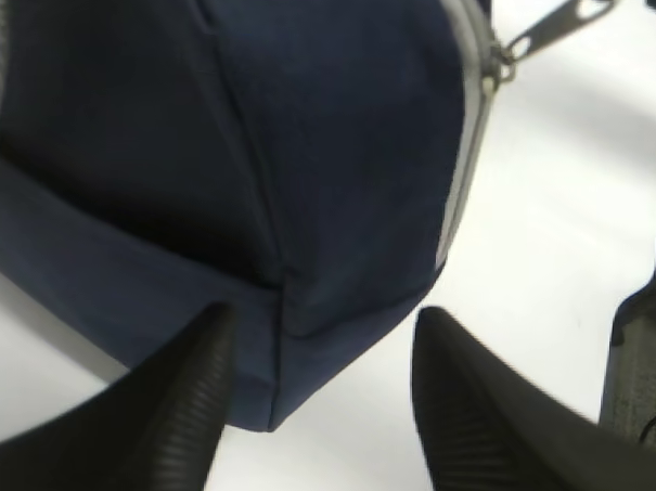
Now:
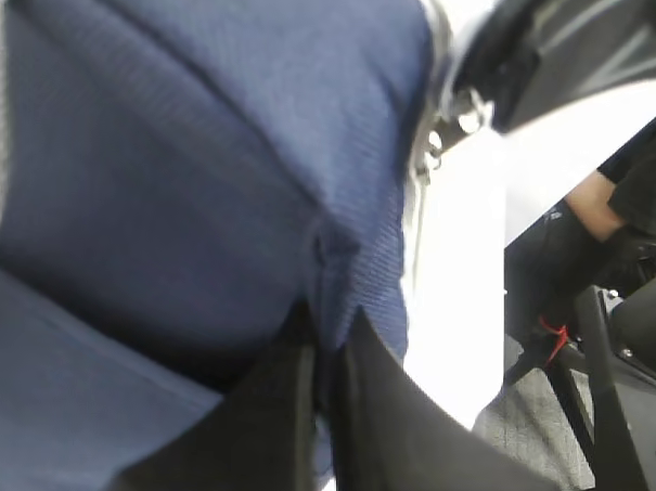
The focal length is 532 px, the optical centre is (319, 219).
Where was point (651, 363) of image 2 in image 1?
out of view
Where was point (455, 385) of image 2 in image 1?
[588, 274]
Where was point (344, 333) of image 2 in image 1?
on the gripper
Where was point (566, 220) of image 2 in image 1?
out of view
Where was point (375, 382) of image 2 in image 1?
on the gripper
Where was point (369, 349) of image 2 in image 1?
on the gripper
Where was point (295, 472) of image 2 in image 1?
on the gripper
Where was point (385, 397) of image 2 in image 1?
on the gripper
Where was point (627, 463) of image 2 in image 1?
out of view
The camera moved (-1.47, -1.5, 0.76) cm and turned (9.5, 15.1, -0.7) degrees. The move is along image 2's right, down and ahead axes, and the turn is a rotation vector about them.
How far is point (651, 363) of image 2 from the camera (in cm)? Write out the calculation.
Same point in image 1: out of view, so can't triangulate
Estimated depth ≈ 44.7 cm
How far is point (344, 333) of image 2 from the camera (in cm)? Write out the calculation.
Same point in image 1: it moves with the camera, so can't triangulate
Estimated depth ≈ 10.1 cm
